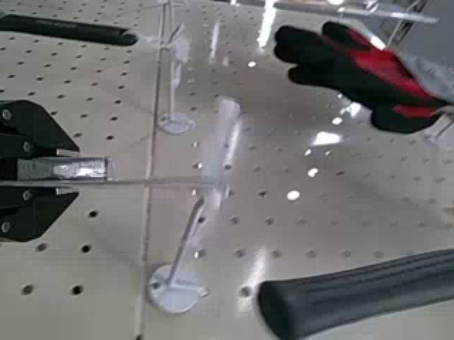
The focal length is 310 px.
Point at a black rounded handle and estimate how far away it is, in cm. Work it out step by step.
Pixel: (385, 291)
Edge pixels: (378, 264), (387, 312)
Size in the image = √((387 − 378)² + (312 − 264)²) = 49 px
True size ≈ 2.1 cm
Depth = focal length × true size / size in the image = 310 × 2.1 / 49 = 13.3 cm
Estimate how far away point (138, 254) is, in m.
0.216
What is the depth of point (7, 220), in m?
0.104
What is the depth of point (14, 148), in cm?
10.6
